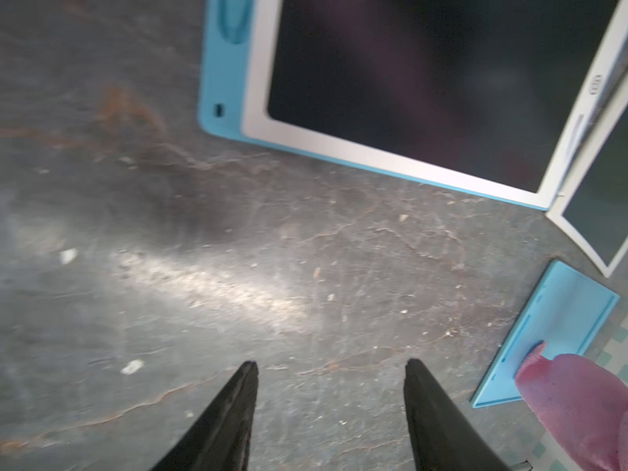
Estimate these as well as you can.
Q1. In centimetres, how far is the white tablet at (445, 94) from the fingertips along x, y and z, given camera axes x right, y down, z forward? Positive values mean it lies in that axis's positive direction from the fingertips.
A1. (6.7, -12.4, 5.6)

